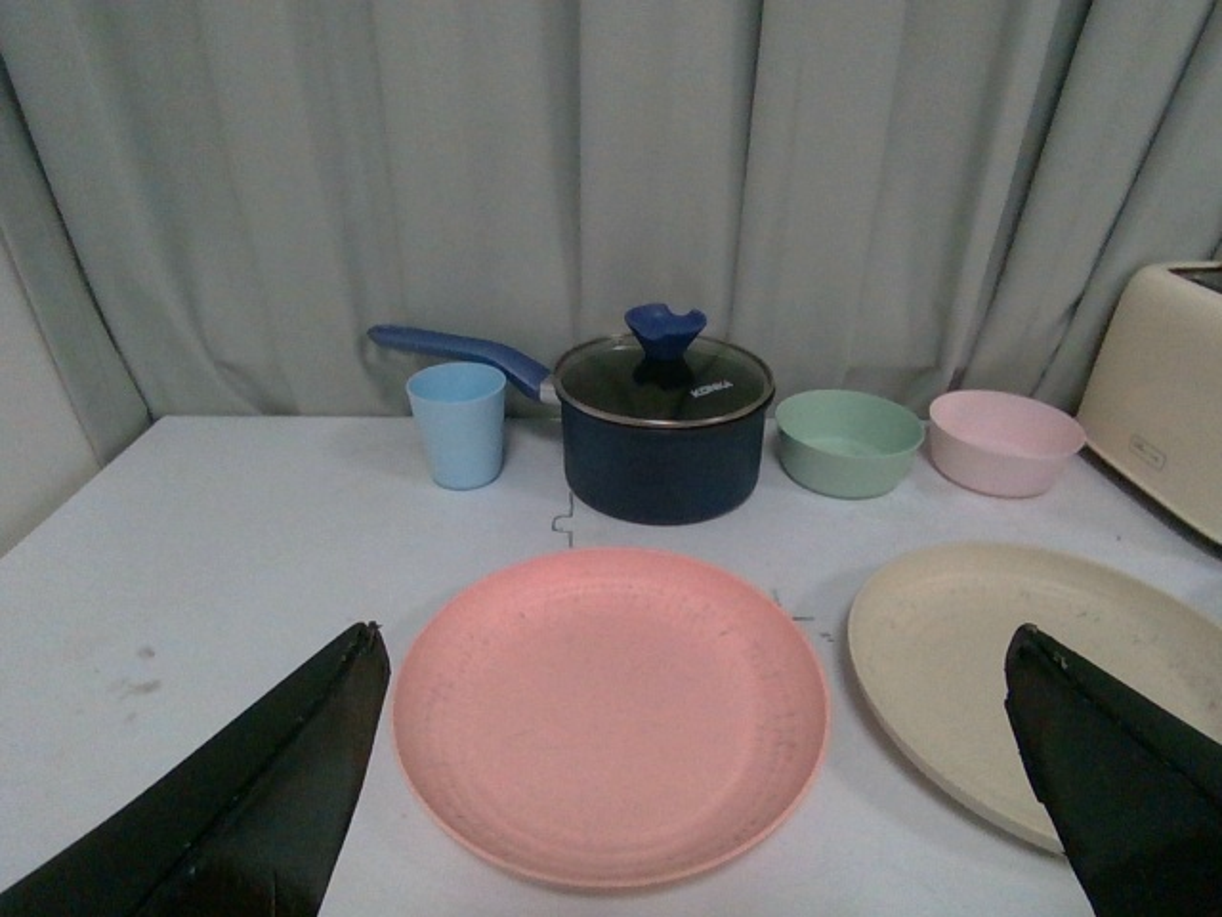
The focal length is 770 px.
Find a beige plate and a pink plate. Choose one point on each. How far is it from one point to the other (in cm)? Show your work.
Beige plate: pixel (955, 660), depth ~ 44.3 cm
Pink plate: pixel (611, 713), depth ~ 41.7 cm
Difference in the image plane ~ 20.2 cm
Depth difference = 44.3 - 41.7 = 2.6 cm
Total distance = sqrt(difference in the image plane**2 + depth difference**2) = sqrt(20.2**2 + 2.6**2) = 20.4 cm
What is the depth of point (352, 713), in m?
0.090
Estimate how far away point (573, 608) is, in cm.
48.6
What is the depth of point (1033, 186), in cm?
59.4
